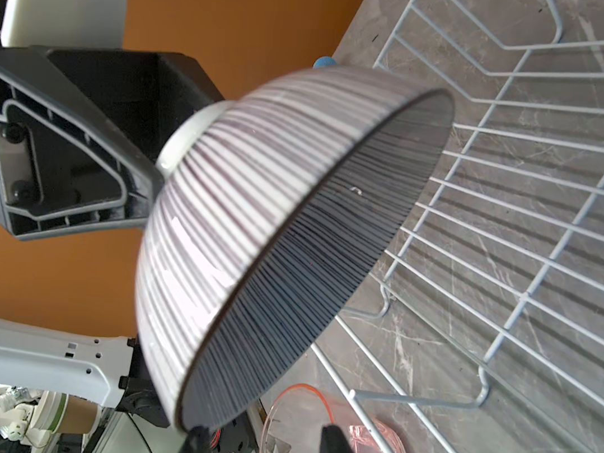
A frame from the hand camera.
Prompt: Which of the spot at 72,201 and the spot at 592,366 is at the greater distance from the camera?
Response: the spot at 592,366

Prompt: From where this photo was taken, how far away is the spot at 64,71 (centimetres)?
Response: 14.2 cm

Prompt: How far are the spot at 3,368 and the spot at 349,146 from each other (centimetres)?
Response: 45.4 cm

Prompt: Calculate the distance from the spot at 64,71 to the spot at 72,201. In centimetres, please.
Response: 4.8 cm

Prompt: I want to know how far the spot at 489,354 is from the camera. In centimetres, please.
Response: 28.5 cm

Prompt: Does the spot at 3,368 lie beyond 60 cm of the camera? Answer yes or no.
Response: no

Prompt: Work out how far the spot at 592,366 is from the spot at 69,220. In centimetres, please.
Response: 29.3 cm

